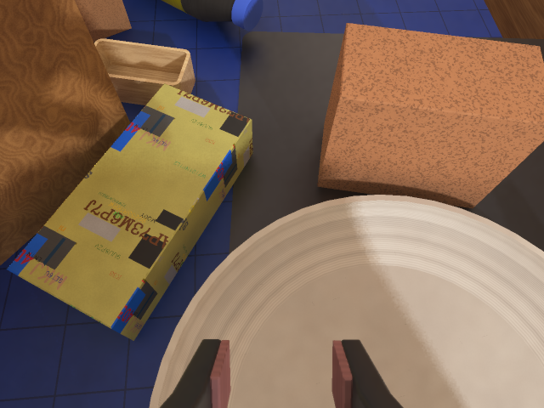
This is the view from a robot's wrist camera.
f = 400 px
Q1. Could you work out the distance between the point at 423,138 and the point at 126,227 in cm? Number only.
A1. 18.4

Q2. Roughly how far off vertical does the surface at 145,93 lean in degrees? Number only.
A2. 0

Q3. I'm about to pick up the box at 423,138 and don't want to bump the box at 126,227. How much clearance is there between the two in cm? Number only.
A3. 5.3

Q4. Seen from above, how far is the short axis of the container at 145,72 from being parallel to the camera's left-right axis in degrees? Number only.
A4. 84

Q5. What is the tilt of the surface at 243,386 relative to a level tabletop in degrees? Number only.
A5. 0

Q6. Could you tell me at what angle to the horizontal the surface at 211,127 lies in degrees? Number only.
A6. 0

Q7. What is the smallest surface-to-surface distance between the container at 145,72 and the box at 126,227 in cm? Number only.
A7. 1.2

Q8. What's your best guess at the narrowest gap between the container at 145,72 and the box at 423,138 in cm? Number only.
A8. 11.7

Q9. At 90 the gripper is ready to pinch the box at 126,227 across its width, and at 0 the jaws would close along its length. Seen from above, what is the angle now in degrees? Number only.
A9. 64

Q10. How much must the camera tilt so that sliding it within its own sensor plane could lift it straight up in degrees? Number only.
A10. 62

